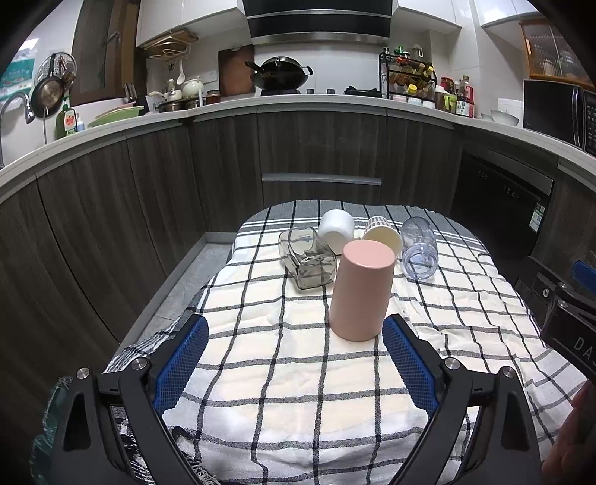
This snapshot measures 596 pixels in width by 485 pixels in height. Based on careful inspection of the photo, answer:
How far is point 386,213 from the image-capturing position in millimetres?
565

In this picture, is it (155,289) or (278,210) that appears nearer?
(278,210)

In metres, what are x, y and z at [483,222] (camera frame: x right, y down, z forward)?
(0.783, -0.126, 0.704)

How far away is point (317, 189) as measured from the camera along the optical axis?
3.581ft

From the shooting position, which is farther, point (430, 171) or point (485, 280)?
point (430, 171)

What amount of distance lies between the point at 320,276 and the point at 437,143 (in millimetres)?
999

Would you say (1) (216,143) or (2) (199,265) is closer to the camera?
(1) (216,143)

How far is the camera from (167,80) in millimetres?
1129

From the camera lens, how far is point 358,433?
163 mm

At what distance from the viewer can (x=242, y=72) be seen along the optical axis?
3.899 ft

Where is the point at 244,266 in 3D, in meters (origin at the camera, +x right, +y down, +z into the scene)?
(-0.089, 0.024, 0.391)

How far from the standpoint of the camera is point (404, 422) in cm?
16.4

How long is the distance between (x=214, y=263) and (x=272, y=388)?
3.581 feet

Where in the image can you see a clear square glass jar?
(307, 257)

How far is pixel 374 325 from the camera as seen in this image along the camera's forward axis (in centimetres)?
24.8

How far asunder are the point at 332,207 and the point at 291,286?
1.056 feet

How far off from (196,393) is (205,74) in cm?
185.5

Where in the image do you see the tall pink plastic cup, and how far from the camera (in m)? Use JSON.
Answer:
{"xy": [361, 291], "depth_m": 0.225}

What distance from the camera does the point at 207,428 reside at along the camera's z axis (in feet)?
0.542
